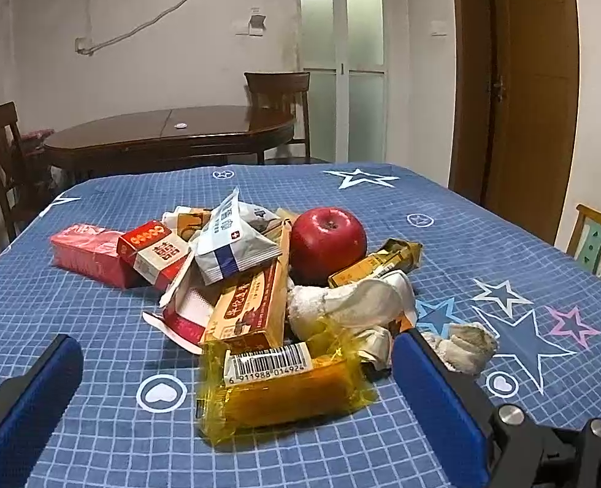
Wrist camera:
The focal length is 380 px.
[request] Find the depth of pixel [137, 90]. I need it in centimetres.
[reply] 193.9 cm.
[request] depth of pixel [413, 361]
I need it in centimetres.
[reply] 9.9 cm.
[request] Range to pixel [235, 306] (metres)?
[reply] 0.257 m.
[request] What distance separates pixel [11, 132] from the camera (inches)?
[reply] 56.5 in.
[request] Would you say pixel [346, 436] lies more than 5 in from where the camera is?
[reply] Yes.
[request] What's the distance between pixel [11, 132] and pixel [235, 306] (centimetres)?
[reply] 192.6 cm.
